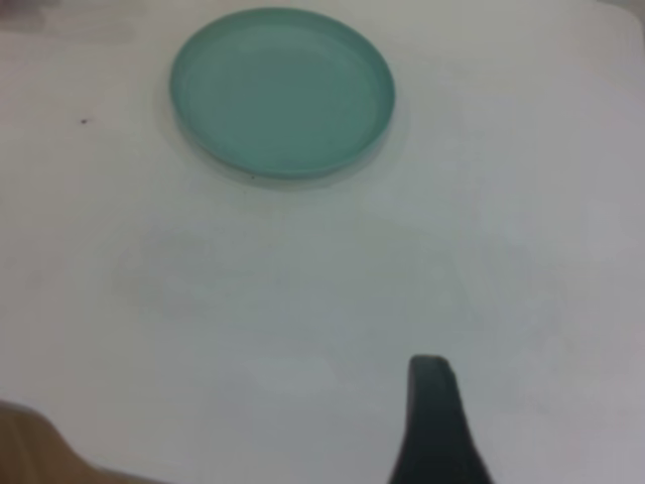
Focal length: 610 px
- Determine the additional camera distance of the point at (391, 25) over the point at (602, 415).
- 20 centimeters
- Report the depth value at the point at (98, 135).
- 54 centimeters
- Tell me: the point at (573, 194) or the point at (51, 433), which is nearer the camera?
- the point at (51, 433)
- Which has the lower depth value, the point at (231, 241) or the point at (512, 460)?
- the point at (512, 460)
